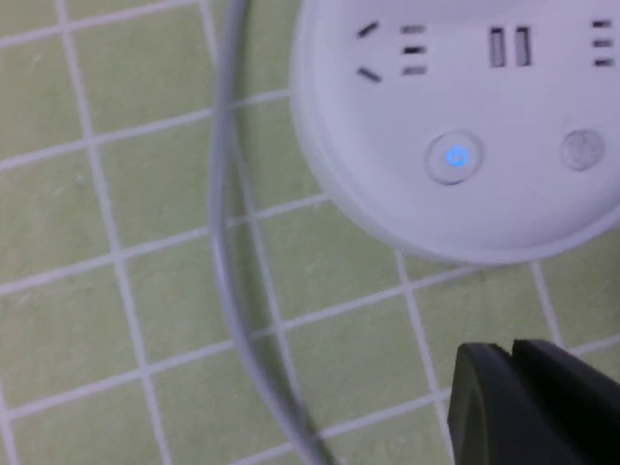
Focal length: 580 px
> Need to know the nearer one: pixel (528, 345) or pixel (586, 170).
pixel (528, 345)
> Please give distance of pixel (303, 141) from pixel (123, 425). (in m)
0.114
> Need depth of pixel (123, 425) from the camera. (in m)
0.195
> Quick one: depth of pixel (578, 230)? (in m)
0.195
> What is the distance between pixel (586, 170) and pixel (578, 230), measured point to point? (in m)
0.020
